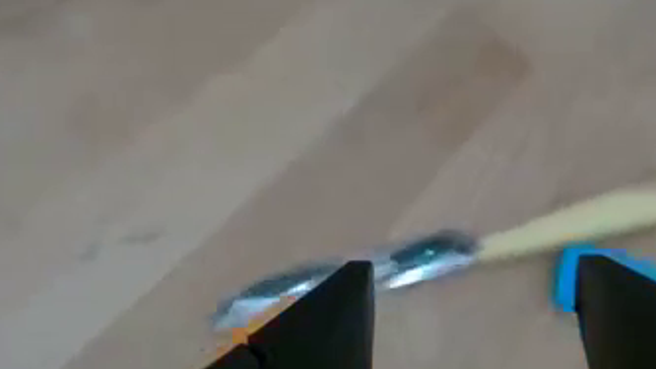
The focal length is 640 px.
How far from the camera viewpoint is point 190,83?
10.40 inches

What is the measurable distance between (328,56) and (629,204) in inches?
6.06

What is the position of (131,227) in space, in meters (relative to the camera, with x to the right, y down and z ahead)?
(-0.068, 0.015, 0.234)

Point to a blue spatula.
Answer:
[568, 277]

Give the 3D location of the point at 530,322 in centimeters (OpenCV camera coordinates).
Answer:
(8.3, 5.6, 25.3)

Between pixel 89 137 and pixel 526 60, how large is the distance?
0.205 m

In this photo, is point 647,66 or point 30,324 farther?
point 647,66

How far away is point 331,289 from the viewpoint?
0.093m

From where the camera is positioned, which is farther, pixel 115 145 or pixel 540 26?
pixel 540 26

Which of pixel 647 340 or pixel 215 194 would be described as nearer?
pixel 647 340

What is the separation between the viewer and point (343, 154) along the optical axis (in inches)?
10.46

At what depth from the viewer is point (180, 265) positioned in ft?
0.762

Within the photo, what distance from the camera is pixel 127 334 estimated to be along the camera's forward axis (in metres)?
0.219

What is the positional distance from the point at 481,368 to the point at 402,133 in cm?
10.3

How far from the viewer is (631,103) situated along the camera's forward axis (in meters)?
0.319

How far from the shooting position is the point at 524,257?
26.6cm

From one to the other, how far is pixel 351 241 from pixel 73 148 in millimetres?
106

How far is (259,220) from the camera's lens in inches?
9.68
